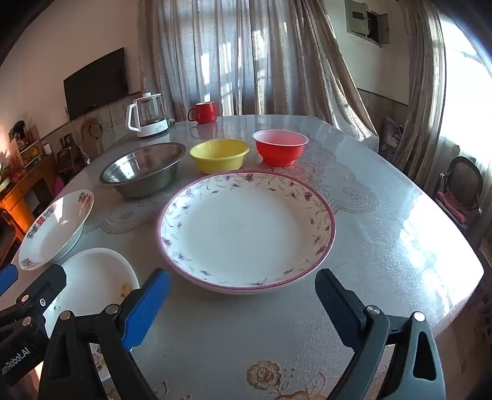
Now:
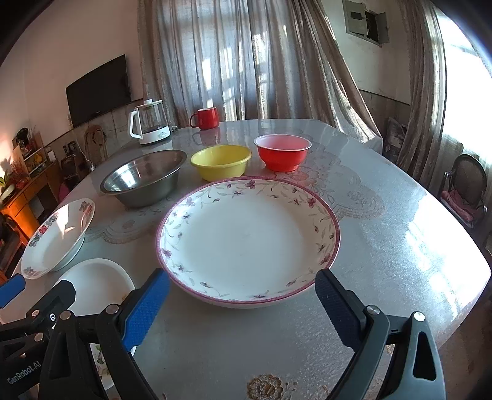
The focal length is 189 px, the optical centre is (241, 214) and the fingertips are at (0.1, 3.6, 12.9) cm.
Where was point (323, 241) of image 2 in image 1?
[318, 233]
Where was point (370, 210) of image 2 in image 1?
[365, 205]
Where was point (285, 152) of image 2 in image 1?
[282, 147]
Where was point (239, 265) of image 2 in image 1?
[237, 254]
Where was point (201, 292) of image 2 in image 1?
[201, 278]
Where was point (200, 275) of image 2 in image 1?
[199, 263]
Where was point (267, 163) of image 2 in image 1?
[264, 157]
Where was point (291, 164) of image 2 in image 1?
[288, 159]
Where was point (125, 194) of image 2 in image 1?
[124, 185]
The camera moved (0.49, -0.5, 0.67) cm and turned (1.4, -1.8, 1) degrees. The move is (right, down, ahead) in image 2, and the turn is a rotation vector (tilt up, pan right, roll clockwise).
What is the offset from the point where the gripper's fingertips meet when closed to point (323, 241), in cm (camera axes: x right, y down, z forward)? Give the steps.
Same point in image 1: (318, 233)
Lens distortion: small
With the camera's turn undone = (318, 233) rotated by (-1.4, 1.8, -1) degrees = (326, 237)
Parallax in y = 237 - 241 = -4 px, too small to triangulate
Depth ≈ 19.2 cm
Right of the camera ≈ 8.9 cm
Down from the camera ≈ 2.9 cm
From the fingertips = (right, down, depth) - fingertips = (8.9, 2.9, 19.2) - (0.1, 3.6, 12.9) = (8.8, -0.7, 6.3) cm
Between the fingers? no
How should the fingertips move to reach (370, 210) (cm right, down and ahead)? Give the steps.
Same point in image 1: (365, 205)
Lens distortion: too large to triangulate
Depth ≈ 24.7 cm
Right of the camera ≈ 20.3 cm
Down from the camera ≈ -0.8 cm
From the fingertips = (right, down, depth) - fingertips = (20.3, -0.8, 24.7) - (0.1, 3.6, 12.9) = (20.2, -4.4, 11.8) cm
Between the fingers? no
